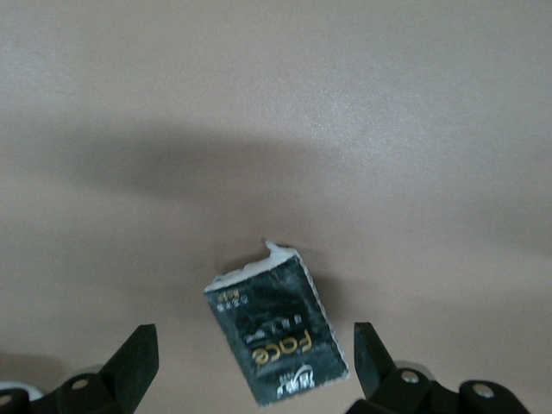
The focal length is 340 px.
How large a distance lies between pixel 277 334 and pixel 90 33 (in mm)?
177

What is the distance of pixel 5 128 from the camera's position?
0.176 metres

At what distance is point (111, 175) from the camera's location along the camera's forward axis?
0.181m

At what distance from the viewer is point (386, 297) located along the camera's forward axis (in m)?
0.194

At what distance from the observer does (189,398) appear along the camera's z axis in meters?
0.208

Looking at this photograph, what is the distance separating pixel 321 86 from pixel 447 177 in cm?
8.4

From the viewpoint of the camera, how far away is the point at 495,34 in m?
0.166

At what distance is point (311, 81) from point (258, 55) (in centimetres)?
3.0

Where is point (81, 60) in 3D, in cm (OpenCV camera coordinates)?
(-10.1, -7.6, 16.9)

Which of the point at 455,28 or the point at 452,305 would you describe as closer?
the point at 455,28

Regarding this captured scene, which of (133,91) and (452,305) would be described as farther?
(452,305)

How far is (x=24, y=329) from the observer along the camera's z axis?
0.653 feet

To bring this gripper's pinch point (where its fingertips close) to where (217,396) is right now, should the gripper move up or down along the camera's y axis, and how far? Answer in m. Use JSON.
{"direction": "down", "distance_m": 0.058}

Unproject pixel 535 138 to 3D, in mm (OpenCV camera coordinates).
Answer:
(137, -37, 176)

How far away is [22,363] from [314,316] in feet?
0.605

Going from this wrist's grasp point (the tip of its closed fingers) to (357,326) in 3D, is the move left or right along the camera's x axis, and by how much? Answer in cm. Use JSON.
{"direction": "right", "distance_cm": 4.5}

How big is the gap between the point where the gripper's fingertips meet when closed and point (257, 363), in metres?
0.017

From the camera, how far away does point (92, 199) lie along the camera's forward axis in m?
0.183

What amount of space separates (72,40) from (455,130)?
0.203m

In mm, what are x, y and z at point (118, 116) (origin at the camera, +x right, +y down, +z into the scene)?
(-84, -48, 175)

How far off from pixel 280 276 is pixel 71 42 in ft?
0.518

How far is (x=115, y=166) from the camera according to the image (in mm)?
180

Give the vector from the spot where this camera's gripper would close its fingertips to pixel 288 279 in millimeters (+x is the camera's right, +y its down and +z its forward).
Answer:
(16, -26, -4)

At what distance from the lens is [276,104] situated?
0.568 feet
